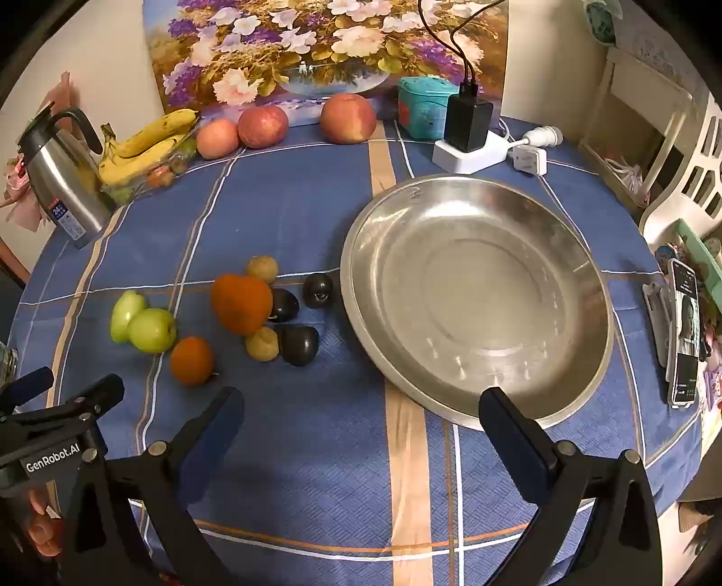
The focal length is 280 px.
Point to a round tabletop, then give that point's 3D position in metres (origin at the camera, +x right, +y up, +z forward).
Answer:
(315, 217), at (-0.043, 0.091, 0.259)

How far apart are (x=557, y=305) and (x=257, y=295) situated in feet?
0.810

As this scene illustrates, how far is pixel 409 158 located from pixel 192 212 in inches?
11.03

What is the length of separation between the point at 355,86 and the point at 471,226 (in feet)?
0.983

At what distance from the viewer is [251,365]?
0.194 metres

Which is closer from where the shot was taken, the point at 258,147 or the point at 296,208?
the point at 296,208

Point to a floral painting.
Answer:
[288, 50]

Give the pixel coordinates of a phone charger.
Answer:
(467, 120)

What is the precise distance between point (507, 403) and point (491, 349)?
12.0 cm

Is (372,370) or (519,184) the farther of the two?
(519,184)

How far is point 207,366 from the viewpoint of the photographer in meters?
0.177

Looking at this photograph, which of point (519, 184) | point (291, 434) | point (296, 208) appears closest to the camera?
point (291, 434)

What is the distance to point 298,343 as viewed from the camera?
0.595ft

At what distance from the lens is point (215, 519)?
135 mm

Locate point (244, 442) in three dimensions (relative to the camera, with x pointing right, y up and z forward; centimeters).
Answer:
(-8.1, -9.3, 16.6)

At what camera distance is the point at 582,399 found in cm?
13.5

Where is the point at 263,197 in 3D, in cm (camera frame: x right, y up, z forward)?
(-10.9, 12.8, 28.3)

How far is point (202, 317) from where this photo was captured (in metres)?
0.216

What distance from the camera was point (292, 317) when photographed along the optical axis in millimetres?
205

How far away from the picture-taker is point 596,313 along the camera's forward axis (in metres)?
0.175
